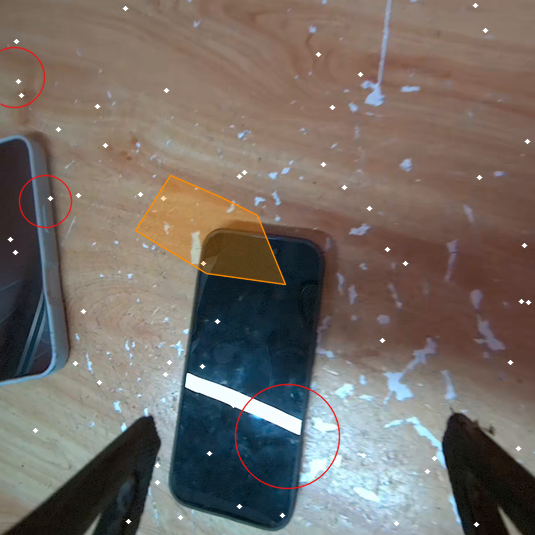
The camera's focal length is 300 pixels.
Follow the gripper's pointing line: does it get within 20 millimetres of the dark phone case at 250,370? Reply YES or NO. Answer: NO
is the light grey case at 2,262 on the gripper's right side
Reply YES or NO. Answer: NO
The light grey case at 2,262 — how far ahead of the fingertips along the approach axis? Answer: It's 117 millimetres.
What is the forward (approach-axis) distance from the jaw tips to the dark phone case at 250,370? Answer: I'd say 64 millimetres.
